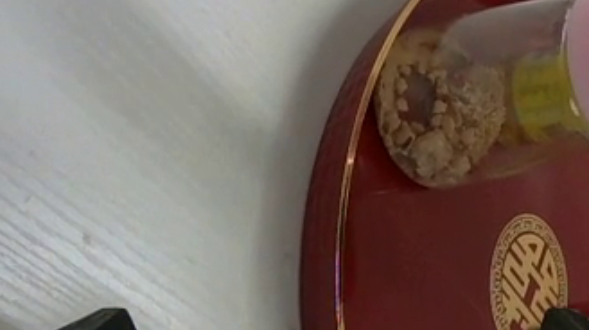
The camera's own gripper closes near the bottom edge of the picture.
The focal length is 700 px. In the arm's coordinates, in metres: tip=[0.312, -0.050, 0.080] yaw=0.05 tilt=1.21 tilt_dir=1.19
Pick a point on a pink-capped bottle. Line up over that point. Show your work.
Pink-capped bottle: at (483, 94)
Where the gripper would land: (161, 328)
Offset right in the image ≈ 0.084 m
Offset up in the image ≈ 0.077 m
Image right, in the arm's axes = (cos(yaw), sin(yaw)) = (cos(0.05), sin(0.05)) = (0.999, 0.050)
Image up, in the arm's axes = (-sin(yaw), cos(yaw)) = (-0.050, 0.999)
Move = offset right × image right + offset up × image up = 0.084 × (0.999, 0.050) + 0.077 × (-0.050, 0.999) = (0.080, 0.081) m
New position = tip + move = (0.312, -0.050) + (0.080, 0.081) = (0.392, 0.031) m
Length of the move = √(0.080² + 0.081²) = 0.114 m
Lined up already (within 0.02 m)? 0.114 ≥ 0.02, so no
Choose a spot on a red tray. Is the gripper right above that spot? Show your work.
Red tray: at (424, 280)
Where the gripper would land: (161, 328)
Offset right in the image ≈ 0.112 m
Offset up in the image ≈ 0.019 m
Image right, in the arm's axes = (cos(yaw), sin(yaw)) = (cos(0.05), sin(0.05)) = (0.999, 0.050)
Image up, in the arm's axes = (-sin(yaw), cos(yaw)) = (-0.050, 0.999)
Move = offset right × image right + offset up × image up = 0.112 × (0.999, 0.050) + 0.019 × (-0.050, 0.999) = (0.111, 0.025) m
New position = tip + move = (0.312, -0.050) + (0.111, 0.025) = (0.423, -0.025) m
Length of the move = √(0.111² + 0.025²) = 0.114 m
Lined up (within 0.02 m)? 0.114 ≥ 0.02, so no
